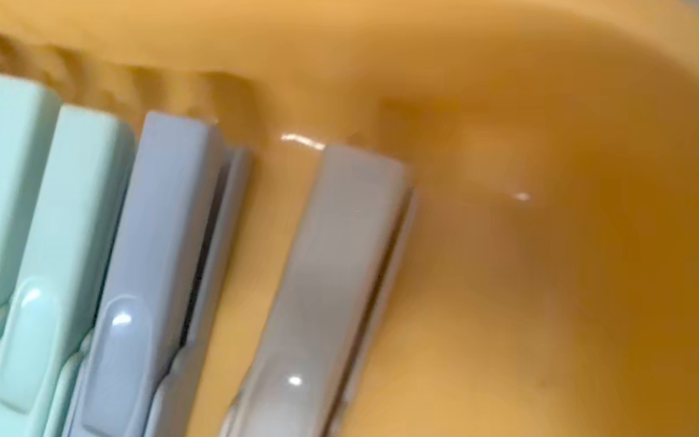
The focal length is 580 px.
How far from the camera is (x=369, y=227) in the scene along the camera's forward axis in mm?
148

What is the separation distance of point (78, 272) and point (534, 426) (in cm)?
12.4

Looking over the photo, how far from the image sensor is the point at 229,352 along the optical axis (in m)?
0.179

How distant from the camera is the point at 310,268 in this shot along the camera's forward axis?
0.148 metres

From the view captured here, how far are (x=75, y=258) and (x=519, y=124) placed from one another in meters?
0.116

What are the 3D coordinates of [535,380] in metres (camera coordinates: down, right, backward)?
(0.038, 0.043, -0.171)

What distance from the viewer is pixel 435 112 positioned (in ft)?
0.524

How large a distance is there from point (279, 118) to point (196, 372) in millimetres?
75

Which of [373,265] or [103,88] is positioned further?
[103,88]

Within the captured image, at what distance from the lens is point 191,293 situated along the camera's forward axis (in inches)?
6.45

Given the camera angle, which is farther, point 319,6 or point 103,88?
point 103,88

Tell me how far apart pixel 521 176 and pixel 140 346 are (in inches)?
4.28

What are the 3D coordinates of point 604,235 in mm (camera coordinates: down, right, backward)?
(3, 58, -168)

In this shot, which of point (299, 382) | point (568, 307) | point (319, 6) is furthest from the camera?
point (568, 307)

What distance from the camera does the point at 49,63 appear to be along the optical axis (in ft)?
0.617

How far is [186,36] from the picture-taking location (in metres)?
0.147

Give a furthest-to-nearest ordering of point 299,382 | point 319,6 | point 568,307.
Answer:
point 568,307
point 299,382
point 319,6

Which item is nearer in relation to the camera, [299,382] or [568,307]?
[299,382]

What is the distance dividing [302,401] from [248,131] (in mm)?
79

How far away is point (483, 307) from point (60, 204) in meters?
0.118

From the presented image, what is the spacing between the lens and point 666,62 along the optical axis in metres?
0.111

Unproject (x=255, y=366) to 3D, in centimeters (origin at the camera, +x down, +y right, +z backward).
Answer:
(3.4, -2.5, -14.7)

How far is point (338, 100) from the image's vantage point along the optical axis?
0.541 ft
